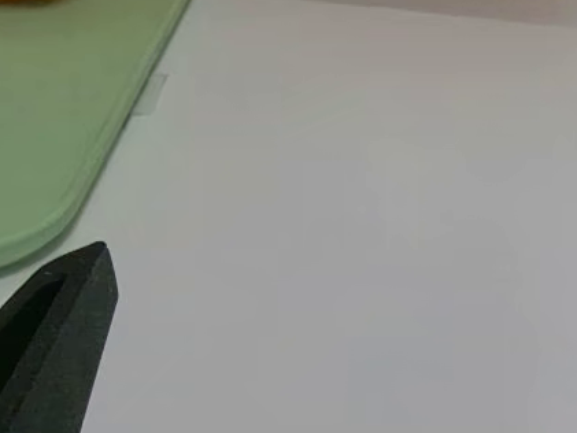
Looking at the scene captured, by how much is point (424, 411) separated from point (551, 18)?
25.3 centimetres

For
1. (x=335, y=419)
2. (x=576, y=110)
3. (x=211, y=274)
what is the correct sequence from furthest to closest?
(x=576, y=110) → (x=211, y=274) → (x=335, y=419)

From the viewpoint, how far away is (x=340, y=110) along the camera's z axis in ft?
1.136

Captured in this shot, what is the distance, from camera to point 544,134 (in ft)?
1.102

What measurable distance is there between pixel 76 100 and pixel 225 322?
0.128 meters

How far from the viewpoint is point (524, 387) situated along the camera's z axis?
0.772ft

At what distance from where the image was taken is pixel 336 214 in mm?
294

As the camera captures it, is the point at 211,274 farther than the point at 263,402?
Yes

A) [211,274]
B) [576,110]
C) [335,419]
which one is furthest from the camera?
[576,110]

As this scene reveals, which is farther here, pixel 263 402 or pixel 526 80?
pixel 526 80

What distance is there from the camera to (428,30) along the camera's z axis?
399 millimetres

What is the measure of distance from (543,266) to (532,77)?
0.122m

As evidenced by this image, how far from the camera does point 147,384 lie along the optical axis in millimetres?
236

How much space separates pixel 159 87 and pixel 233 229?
92 mm

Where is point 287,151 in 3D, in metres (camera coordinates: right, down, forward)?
(0.000, -0.022, 0.323)

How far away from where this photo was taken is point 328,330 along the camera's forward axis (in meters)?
0.251

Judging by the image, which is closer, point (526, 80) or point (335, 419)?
point (335, 419)

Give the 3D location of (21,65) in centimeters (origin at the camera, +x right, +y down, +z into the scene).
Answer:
(-10.1, -5.7, 36.1)

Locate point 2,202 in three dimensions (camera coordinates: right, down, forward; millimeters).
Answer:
(-89, -4, 293)

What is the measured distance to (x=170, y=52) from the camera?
1.238 ft

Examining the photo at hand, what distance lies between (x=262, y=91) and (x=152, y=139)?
0.052m

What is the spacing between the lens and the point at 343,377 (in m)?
0.238

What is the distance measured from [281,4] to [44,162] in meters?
0.154
